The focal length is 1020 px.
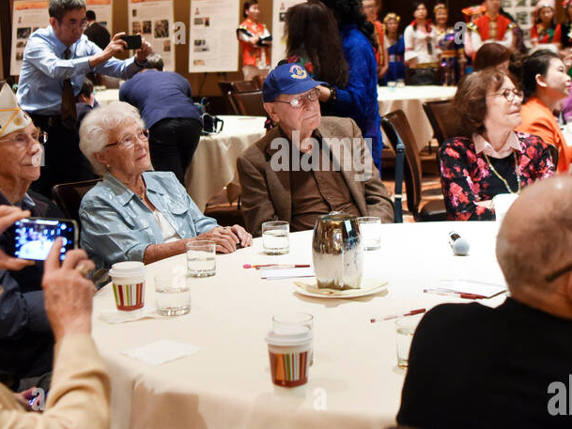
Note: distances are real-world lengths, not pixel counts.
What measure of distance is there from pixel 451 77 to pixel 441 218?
545cm

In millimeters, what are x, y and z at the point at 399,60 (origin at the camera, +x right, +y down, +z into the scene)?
(1294, -1752, 11587)

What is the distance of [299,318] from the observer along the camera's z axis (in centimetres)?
204

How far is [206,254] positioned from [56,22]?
3.52m

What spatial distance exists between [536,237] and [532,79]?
3163 millimetres

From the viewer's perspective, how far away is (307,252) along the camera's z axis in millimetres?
3041

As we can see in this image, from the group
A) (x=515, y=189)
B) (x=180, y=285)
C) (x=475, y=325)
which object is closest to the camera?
(x=475, y=325)

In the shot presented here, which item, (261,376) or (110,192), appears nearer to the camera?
(261,376)

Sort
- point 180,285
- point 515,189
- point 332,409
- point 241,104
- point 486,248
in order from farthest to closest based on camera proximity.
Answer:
1. point 241,104
2. point 515,189
3. point 486,248
4. point 180,285
5. point 332,409

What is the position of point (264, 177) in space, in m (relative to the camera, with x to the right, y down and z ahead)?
(-0.08, -0.14, 3.85)

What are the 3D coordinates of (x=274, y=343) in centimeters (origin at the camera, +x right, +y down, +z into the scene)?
(-2, 24, 189)

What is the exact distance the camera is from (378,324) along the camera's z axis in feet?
7.43

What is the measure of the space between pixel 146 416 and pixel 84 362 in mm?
410

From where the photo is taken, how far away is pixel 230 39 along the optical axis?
12931 mm

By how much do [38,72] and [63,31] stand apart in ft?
0.91

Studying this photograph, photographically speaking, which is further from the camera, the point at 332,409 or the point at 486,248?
the point at 486,248

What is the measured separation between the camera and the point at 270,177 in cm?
384

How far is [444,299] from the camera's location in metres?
2.41

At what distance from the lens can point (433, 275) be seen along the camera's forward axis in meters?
2.67

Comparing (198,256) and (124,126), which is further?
(124,126)

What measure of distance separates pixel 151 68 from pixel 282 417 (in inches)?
180

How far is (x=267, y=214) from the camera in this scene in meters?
3.83

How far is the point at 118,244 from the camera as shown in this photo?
322 cm
